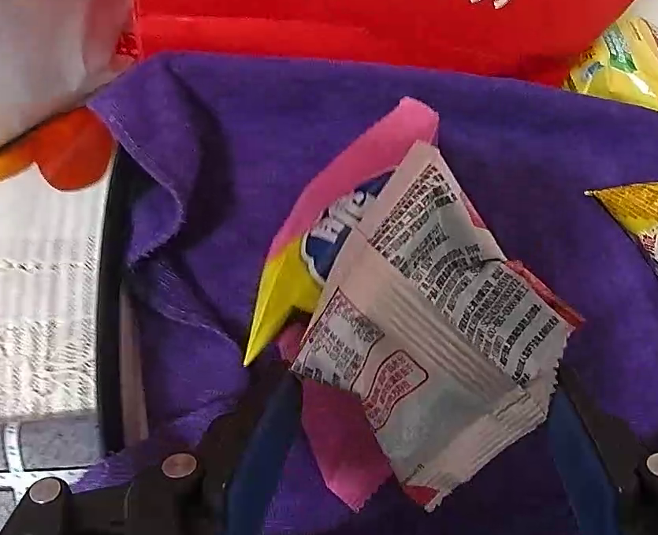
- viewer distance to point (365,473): 148 millimeters
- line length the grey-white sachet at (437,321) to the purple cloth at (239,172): 128 millimeters
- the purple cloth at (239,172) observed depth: 201 millimeters
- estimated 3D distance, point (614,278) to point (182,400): 207 millimeters
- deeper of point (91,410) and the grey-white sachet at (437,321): point (91,410)
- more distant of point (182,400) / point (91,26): point (91,26)
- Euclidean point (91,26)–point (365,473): 218 millimeters
